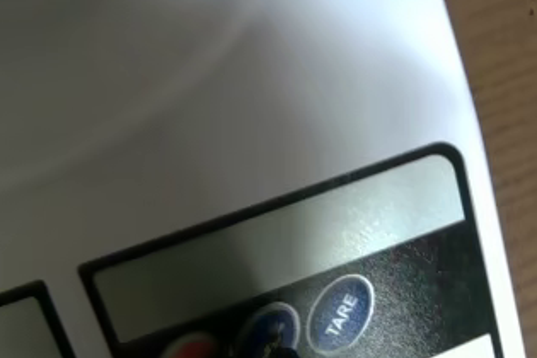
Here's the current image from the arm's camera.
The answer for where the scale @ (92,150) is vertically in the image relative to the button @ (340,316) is up.
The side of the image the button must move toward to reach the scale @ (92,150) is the left.
